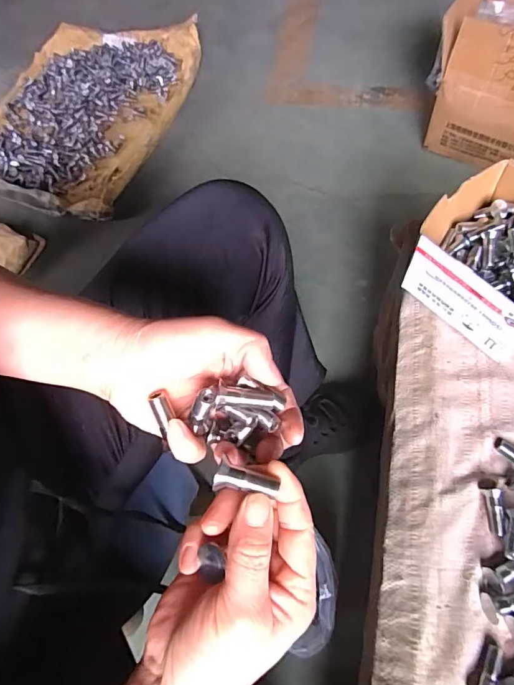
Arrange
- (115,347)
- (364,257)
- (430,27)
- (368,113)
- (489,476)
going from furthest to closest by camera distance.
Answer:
1. (430,27)
2. (368,113)
3. (364,257)
4. (489,476)
5. (115,347)

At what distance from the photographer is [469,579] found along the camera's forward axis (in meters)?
0.321

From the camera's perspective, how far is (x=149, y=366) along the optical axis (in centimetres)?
25.4

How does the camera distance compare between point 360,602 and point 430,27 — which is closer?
point 360,602

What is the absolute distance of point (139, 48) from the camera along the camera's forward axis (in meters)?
1.284

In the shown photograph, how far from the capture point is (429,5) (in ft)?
4.167

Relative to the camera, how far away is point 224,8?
141.4 centimetres

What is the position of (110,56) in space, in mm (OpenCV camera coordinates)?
(-435, -856, 1282)

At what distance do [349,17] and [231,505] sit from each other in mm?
1673

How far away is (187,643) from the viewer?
203 millimetres

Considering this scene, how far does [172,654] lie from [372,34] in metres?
1.638

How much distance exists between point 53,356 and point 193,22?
1.362 m

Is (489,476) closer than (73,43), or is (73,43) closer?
(489,476)

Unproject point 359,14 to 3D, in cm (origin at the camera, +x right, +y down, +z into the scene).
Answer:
(34.5, -109.5, 137.4)

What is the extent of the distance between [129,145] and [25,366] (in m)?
0.974

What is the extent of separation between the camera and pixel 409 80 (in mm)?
1176

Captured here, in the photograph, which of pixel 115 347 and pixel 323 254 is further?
pixel 323 254

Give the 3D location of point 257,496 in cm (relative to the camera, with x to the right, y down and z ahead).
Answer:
(0.1, 7.9, 22.2)

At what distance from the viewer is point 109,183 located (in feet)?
3.270

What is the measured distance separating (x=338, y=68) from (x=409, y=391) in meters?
1.271

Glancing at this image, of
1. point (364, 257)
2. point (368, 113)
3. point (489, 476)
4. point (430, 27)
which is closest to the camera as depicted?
point (489, 476)

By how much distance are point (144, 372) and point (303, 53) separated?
4.688 feet

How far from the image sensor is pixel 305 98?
1154 mm
